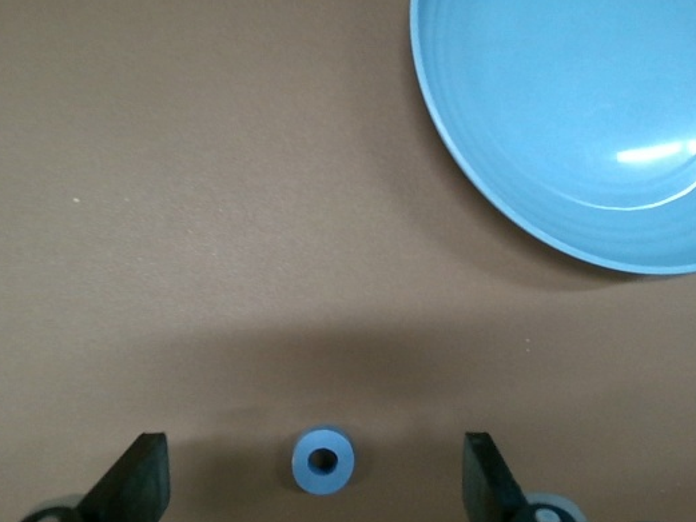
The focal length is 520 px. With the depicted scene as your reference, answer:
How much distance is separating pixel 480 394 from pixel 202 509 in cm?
12.2

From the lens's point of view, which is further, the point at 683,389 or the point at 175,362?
the point at 683,389

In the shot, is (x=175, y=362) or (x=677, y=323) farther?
(x=677, y=323)

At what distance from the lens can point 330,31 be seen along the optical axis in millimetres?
224

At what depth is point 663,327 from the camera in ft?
0.763

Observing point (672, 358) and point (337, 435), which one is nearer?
point (337, 435)

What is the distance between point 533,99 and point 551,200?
0.154 ft

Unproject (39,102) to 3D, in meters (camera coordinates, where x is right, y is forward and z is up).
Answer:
(-0.127, 0.209, 0.065)

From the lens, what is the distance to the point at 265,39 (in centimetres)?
22.1

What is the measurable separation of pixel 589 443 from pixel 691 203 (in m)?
0.117

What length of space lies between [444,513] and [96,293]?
168 millimetres

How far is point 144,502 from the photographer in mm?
135

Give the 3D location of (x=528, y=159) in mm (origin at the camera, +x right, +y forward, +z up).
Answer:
(79, 226, 45)

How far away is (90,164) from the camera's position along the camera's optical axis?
21.0cm

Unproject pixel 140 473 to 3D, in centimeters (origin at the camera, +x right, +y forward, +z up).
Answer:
(-5.3, 13.3, -5.4)

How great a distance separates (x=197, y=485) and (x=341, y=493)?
58 millimetres

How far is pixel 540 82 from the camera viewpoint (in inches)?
9.05

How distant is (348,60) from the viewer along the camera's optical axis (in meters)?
0.224

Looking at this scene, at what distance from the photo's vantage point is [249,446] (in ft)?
0.688

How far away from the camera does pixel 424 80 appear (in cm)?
19.8

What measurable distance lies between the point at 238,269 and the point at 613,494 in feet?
0.617
